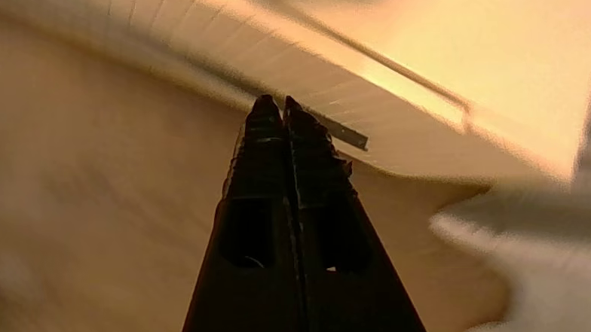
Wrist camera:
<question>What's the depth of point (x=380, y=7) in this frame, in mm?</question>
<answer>350mm</answer>
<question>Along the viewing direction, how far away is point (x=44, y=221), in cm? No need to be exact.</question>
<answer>68cm</answer>
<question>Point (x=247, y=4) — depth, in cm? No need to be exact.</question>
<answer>32cm</answer>
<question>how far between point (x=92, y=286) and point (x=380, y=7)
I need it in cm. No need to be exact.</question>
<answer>58cm</answer>
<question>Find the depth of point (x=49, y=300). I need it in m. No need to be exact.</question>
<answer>0.68m</answer>
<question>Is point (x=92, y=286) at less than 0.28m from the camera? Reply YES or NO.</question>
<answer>NO</answer>
